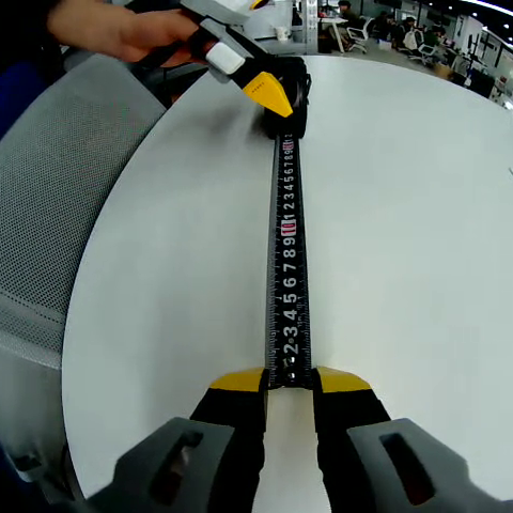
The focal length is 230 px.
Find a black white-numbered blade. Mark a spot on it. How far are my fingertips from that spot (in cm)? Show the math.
Where the fingertips would meet: pixel (291, 365), depth ~ 12.5 cm
Black white-numbered blade: pixel (289, 346), depth ~ 11.5 cm
Ahead = object depth - fingertip depth = 11.5 - 12.5 = -1.0 cm
Right of the fingertips ~ -0.2 cm
Down from the fingertips ~ -1.7 cm
Distance = sqrt(ahead**2 + right**2 + down**2) = sqrt((-1.0)**2 + (-0.2)**2 + (-1.7)**2) = 2.0 cm
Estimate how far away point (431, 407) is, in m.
0.107
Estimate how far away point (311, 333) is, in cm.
13.7
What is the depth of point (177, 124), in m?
0.267
